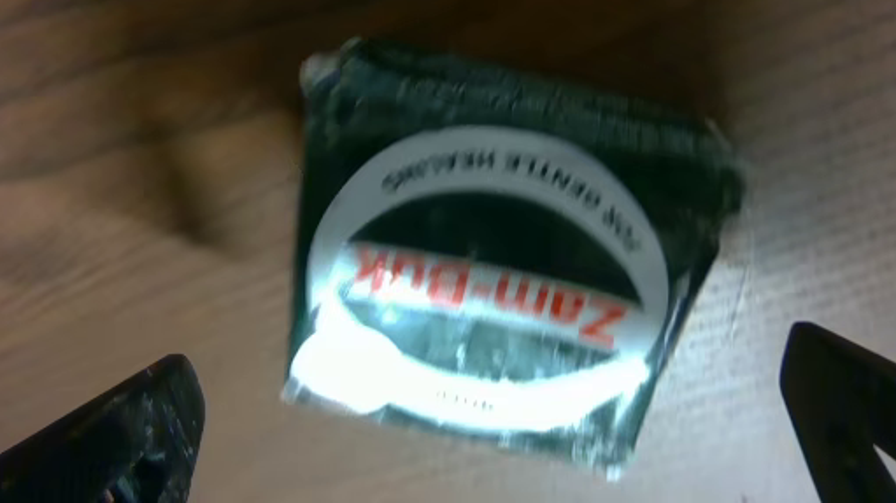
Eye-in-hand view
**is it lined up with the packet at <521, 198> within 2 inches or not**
Yes

